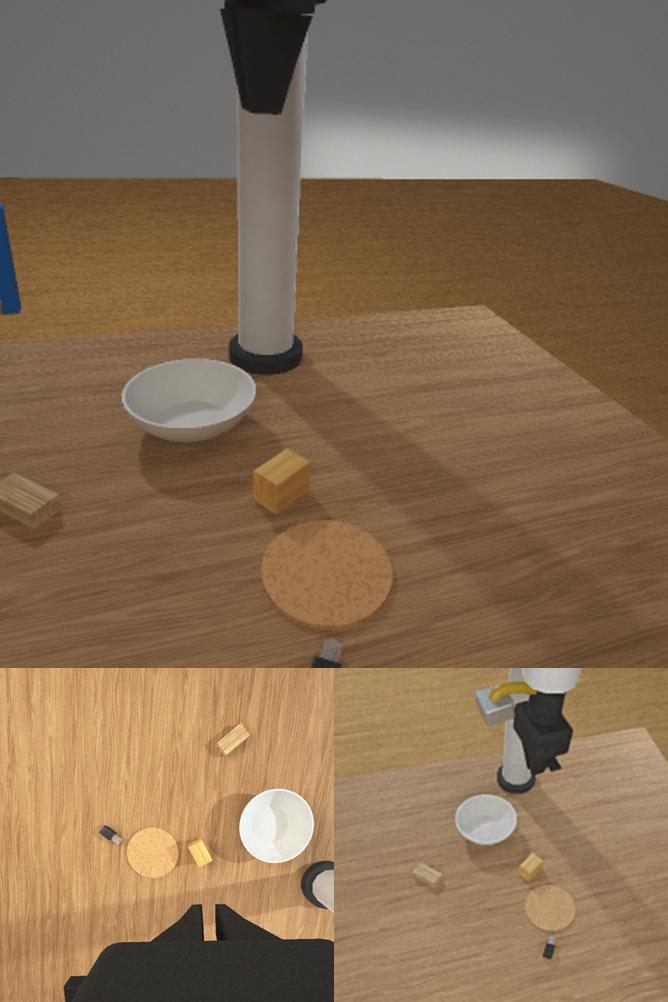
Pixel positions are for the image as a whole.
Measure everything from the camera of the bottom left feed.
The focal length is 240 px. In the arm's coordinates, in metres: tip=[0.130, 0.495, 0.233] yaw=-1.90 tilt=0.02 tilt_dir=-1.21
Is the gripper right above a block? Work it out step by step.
Block: at (199, 852)
Where the gripper would land: (196, 837)
Error right in the picture ~ 0.006 m
Error up in the picture ~ -0.022 m
Picture right, in the arm's axes = (cos(yaw), sin(yaw)) = (cos(-1.90), sin(-1.90)) = (-0.323, -0.946)
Picture up, in the arm's axes = (-sin(yaw), cos(yaw)) = (0.946, -0.323)
Move = error right * picture right + error up * picture up = 0.006 * (-0.323, -0.946) + (-0.022) * (0.946, -0.323) = (-0.023, 0.001) m
New position = tip + move = (0.130, 0.495) + (-0.023, 0.001) = (0.107, 0.496) m
Distance to move = sqrt((-0.023)**2 + 0.001**2) = 0.023 m
Lined up (within 0.02 m)? 0.023 >= 0.02, so no
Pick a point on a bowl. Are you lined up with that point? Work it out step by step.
Bowl: at (276, 825)
Where the gripper would land: (196, 837)
Error right in the picture ~ 0.149 m
Error up in the picture ~ 0.018 m
Picture right, in the arm's axes = (cos(yaw), sin(yaw)) = (cos(-1.90), sin(-1.90)) = (-0.323, -0.946)
Picture up, in the arm's axes = (-sin(yaw), cos(yaw)) = (0.946, -0.323)
Move = error right * picture right + error up * picture up = 0.149 * (-0.323, -0.946) + 0.018 * (0.946, -0.323) = (-0.031, -0.147) m
New position = tip + move = (0.130, 0.495) + (-0.031, -0.147) = (0.099, 0.348) m
Distance to move = sqrt((-0.031)**2 + (-0.147)**2) = 0.150 m
Lined up (within 0.02 m)? 0.150 >= 0.02, so no
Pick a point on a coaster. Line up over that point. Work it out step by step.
Coaster: at (152, 852)
Where the gripper would land: (196, 837)
Error right in the picture ~ -0.081 m
Error up in the picture ~ -0.026 m
Picture right, in the arm's axes = (cos(yaw), sin(yaw)) = (cos(-1.90), sin(-1.90)) = (-0.323, -0.946)
Picture up, in the arm's axes = (-sin(yaw), cos(yaw)) = (0.946, -0.323)
Move = error right * picture right + error up * picture up = -0.081 * (-0.323, -0.946) + (-0.026) * (0.946, -0.323) = (0.002, 0.085) m
New position = tip + move = (0.130, 0.495) + (0.002, 0.085) = (0.132, 0.580) m
Distance to move = sqrt(0.002**2 + 0.085**2) = 0.085 m
Lined up already (within 0.02 m)? 0.085 >= 0.02, so no
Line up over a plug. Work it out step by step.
Plug: at (110, 834)
Where the gripper would land: (196, 837)
Error right in the picture ~ -0.155 m
Error up in the picture ~ 0.011 m
Picture right, in the arm's axes = (cos(yaw), sin(yaw)) = (cos(-1.90), sin(-1.90)) = (-0.323, -0.946)
Picture up, in the arm's axes = (-sin(yaw), cos(yaw)) = (0.946, -0.323)
Move = error right * picture right + error up * picture up = -0.155 * (-0.323, -0.946) + 0.011 * (0.946, -0.323) = (0.060, 0.143) m
New position = tip + move = (0.130, 0.495) + (0.060, 0.143) = (0.190, 0.638) m
Distance to move = sqrt(0.060**2 + 0.143**2) = 0.155 m
Lined up already (within 0.02 m)? 0.155 >= 0.02, so no
